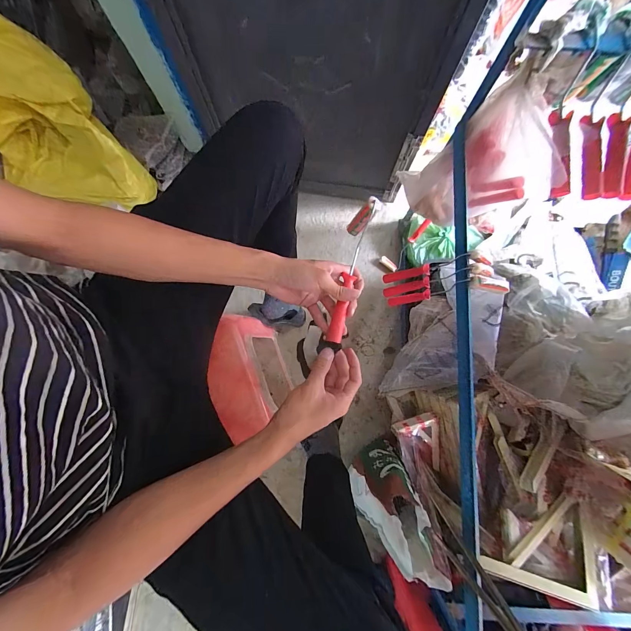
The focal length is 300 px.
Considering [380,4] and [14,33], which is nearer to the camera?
[380,4]

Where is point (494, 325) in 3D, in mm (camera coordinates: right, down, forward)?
(379, 22, 637)

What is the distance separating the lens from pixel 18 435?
234mm

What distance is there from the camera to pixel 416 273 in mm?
670

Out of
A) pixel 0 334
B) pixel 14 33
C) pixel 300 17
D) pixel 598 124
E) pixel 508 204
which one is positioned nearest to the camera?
pixel 0 334

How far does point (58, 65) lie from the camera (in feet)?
2.381

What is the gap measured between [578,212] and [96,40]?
187.1cm

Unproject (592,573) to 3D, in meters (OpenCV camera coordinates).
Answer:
(0.569, 0.530, 0.619)

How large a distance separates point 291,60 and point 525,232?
0.873 meters

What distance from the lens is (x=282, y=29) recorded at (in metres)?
0.606

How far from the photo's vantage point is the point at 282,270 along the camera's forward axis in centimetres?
41.4

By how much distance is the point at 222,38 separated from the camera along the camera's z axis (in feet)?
2.154

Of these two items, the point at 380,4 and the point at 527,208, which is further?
the point at 527,208

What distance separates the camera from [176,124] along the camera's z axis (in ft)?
2.945

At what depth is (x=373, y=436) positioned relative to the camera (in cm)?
92.2

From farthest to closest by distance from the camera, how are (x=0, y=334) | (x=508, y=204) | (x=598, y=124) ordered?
(x=508, y=204) → (x=598, y=124) → (x=0, y=334)

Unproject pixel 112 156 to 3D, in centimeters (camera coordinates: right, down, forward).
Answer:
(-53.3, -41.7, 78.8)

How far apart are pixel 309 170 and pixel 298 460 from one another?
918 mm

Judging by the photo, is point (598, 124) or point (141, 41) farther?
point (141, 41)

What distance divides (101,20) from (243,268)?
4.435ft

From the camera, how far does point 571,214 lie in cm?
106.4

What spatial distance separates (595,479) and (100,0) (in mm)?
1512

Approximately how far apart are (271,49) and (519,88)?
504 mm
